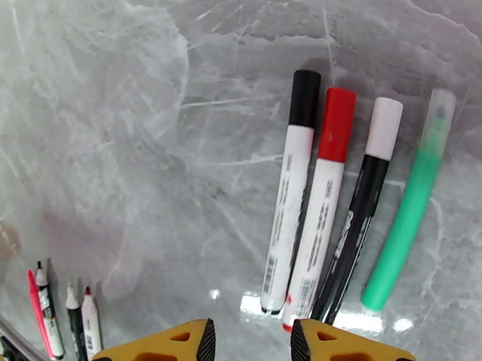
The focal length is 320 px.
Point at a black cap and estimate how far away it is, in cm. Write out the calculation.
Pixel: (306, 80)
Edges: (291, 96), (317, 99)
Size in the image = sqrt((317 - 291)^2 + (99 - 96)^2) = 26 px
Real size: about 1.4 cm
Distance = focal length * real size / size in the image = 320 * 1.4 / 26 = 17.2 cm
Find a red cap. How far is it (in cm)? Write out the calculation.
Pixel: (338, 120)
Edges: (331, 160), (342, 88)
Size in the image = sqrt((342 - 331)^2 + (160 - 88)^2) = 73 px
Real size: about 3.8 cm
Distance = focal length * real size / size in the image = 320 * 3.8 / 73 = 16.7 cm
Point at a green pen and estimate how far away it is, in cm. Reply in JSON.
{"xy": [438, 122], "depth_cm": 14.6}
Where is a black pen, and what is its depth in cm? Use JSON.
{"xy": [386, 119], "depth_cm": 15.2}
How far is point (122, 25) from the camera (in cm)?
21.9
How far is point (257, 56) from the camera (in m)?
0.186
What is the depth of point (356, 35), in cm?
16.5
